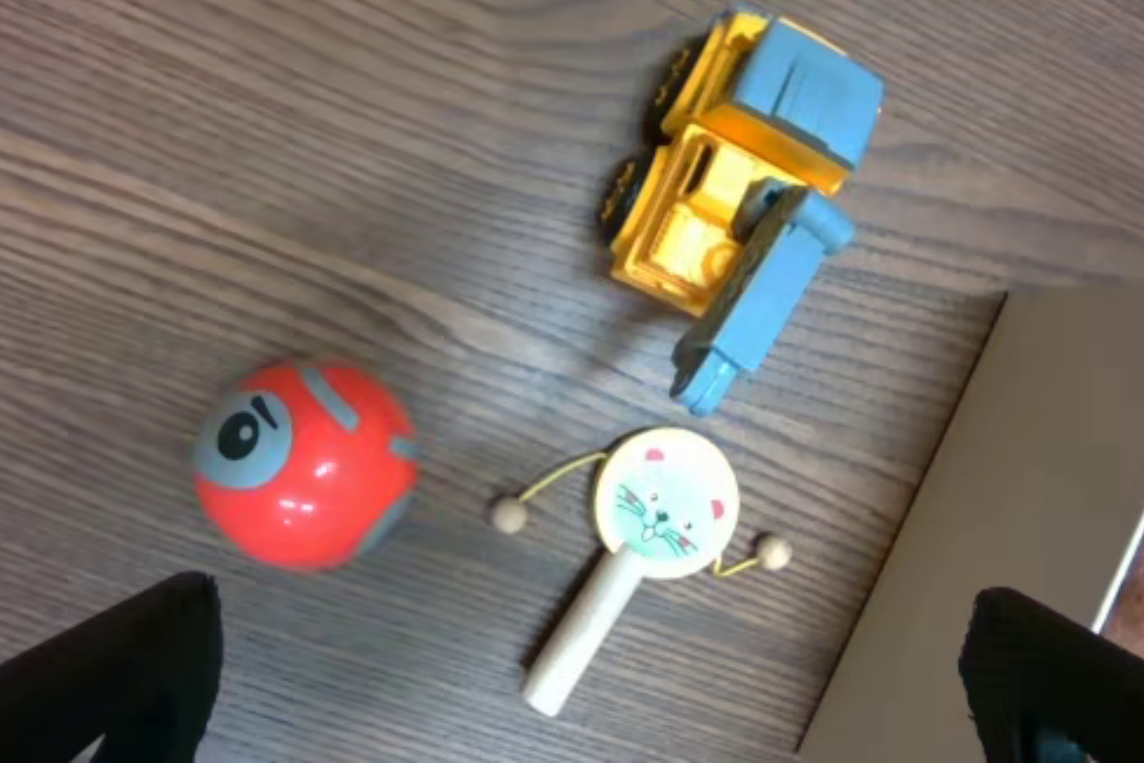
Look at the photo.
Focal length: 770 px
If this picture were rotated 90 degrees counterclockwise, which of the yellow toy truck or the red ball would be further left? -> the yellow toy truck
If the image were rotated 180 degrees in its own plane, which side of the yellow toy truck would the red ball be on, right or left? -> right
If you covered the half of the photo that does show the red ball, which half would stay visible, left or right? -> right
